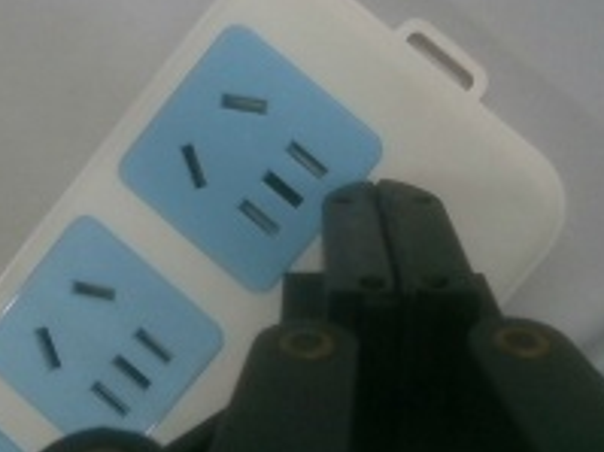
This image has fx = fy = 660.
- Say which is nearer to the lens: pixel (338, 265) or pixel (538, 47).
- Pixel (338, 265).
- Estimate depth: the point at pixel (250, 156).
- 11.1 cm.
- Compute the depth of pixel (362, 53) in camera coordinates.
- 10.8 cm.
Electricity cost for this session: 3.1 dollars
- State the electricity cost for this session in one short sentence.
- The electricity cost for this session is 3.1 dollars.
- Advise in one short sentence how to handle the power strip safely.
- Hold it by its outer casing and keep metal tips out of the slots.
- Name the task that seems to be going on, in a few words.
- Possibly reaching for a power strip.
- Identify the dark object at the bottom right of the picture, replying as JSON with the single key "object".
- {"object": "gripper"}
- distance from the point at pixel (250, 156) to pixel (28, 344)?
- 5.2 cm.
